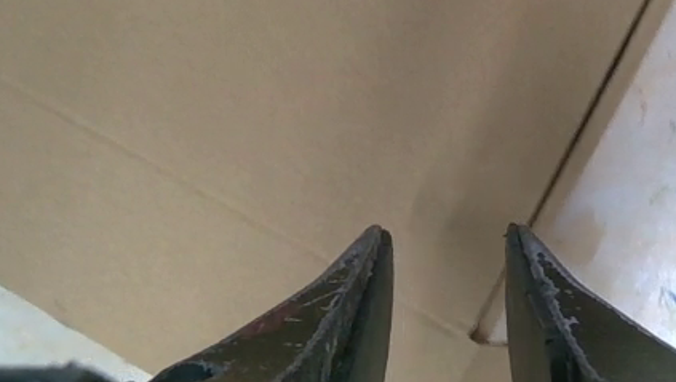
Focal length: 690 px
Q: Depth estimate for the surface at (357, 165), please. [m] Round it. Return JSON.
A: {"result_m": 0.18}
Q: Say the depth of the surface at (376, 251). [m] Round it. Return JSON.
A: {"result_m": 0.13}
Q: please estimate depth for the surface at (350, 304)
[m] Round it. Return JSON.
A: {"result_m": 0.10}
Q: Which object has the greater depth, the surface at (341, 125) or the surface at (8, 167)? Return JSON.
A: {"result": "surface at (8, 167)"}
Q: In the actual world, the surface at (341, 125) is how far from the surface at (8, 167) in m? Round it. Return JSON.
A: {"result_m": 0.10}
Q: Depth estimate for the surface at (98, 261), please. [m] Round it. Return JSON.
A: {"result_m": 0.20}
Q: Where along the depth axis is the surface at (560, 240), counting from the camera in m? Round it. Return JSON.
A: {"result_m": 0.22}
